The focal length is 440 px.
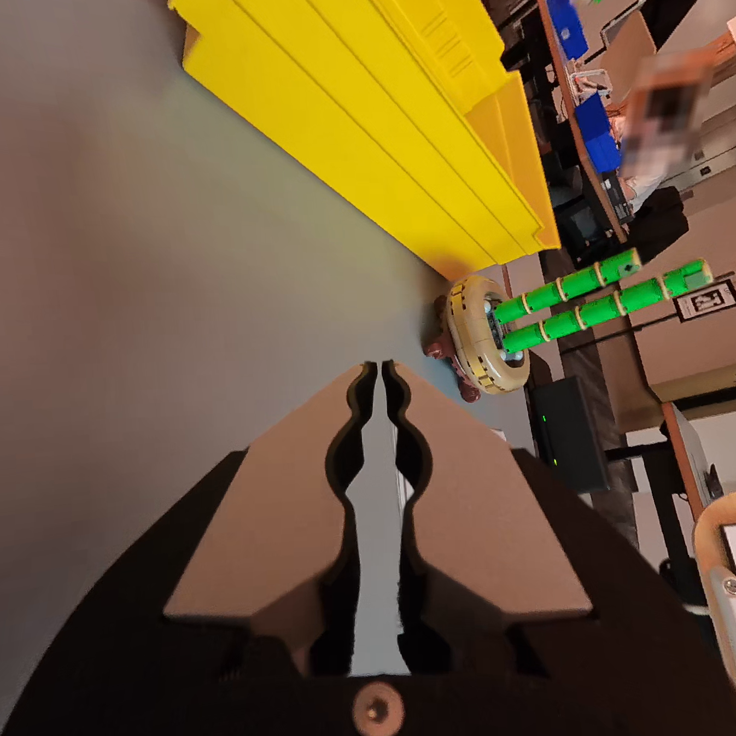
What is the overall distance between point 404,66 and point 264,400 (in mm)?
186

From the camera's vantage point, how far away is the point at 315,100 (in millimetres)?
263

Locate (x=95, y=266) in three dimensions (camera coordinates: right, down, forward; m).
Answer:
(-0.104, -0.037, 0.178)

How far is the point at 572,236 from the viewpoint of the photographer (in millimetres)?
2847

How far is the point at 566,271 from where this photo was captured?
4.350 metres

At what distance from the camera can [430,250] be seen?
38.2 centimetres

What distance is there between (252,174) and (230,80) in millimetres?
46

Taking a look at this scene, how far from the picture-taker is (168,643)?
0.059 metres

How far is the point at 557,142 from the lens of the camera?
2.102 metres

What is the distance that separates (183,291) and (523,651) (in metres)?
0.194

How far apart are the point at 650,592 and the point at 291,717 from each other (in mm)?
54

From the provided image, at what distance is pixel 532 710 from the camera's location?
0.046 meters

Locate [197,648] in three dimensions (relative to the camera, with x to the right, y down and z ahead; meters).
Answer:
(-0.023, 0.039, 0.058)

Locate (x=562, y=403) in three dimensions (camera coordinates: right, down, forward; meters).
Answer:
(0.220, 0.044, 0.485)

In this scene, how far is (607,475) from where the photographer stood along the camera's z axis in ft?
1.472

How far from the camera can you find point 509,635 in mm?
58
